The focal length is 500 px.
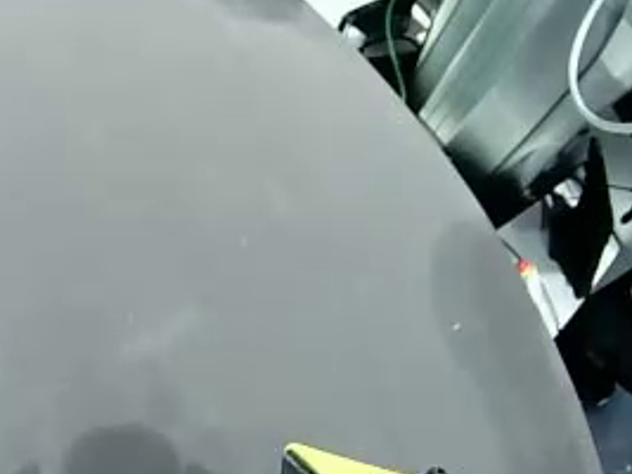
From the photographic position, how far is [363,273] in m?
0.389

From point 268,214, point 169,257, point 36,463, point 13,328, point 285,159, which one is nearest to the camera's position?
point 36,463

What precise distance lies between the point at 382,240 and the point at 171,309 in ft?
0.613

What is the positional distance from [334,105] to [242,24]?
13.0 centimetres

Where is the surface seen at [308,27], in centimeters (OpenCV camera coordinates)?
(0.7, -23.3, 53.5)

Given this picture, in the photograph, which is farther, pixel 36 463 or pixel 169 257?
pixel 169 257

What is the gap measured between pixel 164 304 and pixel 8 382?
11.1cm

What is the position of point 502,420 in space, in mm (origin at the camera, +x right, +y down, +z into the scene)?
(170, 144, 387)

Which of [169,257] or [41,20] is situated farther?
[41,20]

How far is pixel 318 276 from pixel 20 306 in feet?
0.685

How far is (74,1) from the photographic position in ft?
1.385

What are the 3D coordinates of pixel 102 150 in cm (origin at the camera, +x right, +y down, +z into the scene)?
(-15.5, -6.7, 34.4)

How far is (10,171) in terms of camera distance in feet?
0.998

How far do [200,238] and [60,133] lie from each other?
0.135m

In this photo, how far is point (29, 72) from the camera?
1.165 feet

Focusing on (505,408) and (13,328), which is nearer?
(13,328)

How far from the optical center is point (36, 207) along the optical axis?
0.984ft

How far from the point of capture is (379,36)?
3.202 ft

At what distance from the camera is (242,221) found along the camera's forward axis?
36.4cm

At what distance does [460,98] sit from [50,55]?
63.9cm

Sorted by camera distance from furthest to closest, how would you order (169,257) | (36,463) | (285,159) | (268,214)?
1. (285,159)
2. (268,214)
3. (169,257)
4. (36,463)

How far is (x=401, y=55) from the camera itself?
3.210 feet

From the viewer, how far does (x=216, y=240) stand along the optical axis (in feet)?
1.137
